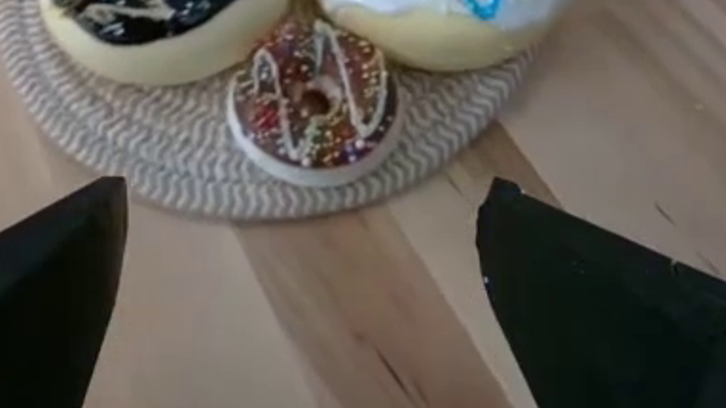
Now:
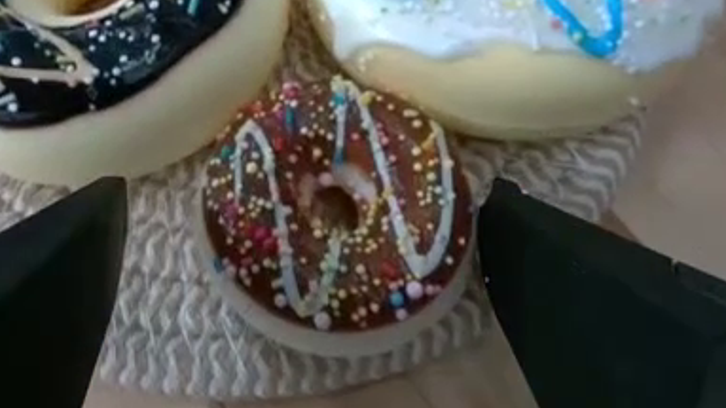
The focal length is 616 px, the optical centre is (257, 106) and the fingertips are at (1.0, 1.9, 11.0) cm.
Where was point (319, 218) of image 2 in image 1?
[305, 108]
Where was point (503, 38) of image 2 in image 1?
[426, 5]
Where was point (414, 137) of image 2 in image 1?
[364, 58]
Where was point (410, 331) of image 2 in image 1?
[357, 173]
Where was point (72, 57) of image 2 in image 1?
[157, 2]
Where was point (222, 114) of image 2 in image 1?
[246, 43]
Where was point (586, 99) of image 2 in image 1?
[475, 46]
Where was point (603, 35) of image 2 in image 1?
[487, 6]
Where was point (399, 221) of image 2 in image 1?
[352, 106]
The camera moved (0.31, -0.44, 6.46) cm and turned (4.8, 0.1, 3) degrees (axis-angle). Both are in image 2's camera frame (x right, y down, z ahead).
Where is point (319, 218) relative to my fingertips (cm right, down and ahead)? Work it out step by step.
Same point in image 1: (305, 108)
Lens distortion: small
Without the rotation = (305, 108) rotated by (-4.8, -0.1, -3) degrees = (305, 157)
Shift in y = 157 − 218 = -61 px
Pixels from centre = 157 − 106 = 51 px
Depth = (focal length × move down − pixels from centre × move ahead) / shift = (616 × (-0.44) − 51 × 6.46) / (-61) = (-271.04 − 329.46) / (-61) = -600.5 / (-61) = 9.8 cm
Right of the camera = (x − centre x) × depth / focal length = (319 − 257) × 9.8 / 616 = 1.0 cm
Down from the camera = (y − centre y) × depth / focal length = (218 − 106) × 9.8 / 616 = 1.8 cm
Offset = (right, down, depth) − fingertips = (1.0, 1.8, 9.8) − (1.0, 1.9, 11.0) = (0.0, -0.1, -1.2) cm
Between the fingers? yes
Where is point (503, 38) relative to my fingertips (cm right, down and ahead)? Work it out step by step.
Same point in image 1: (426, 5)
Lens distortion: small
Without the rotation = (426, 5) rotated by (-4.8, -0.1, -3) degrees = (419, 49)
Shift in x = 419 − 503 = -84 px
Pixels from centre = 419 − 257 = 162 px
Depth = (focal length × move right − pixels from centre × move ahead) / shift = (616 × 0.31 − 162 × 6.46) / (-84) = (190.96 − 1046.52) / (-84) = -855.56 / (-84) = 10.2 cm
Right of the camera = (x − centre x) × depth / focal length = (503 − 257) × 10.2 / 616 = 4.1 cm
Down from the camera = (y − centre y) × depth / focal length = (38 − 106) × 10.2 / 616 = -1.1 cm
Offset = (right, down, depth) − fingertips = (4.1, -1.1, 10.2) − (1.0, 1.9, 11.0) = (3.1, -3.0, -0.8) cm
Between the fingers? no
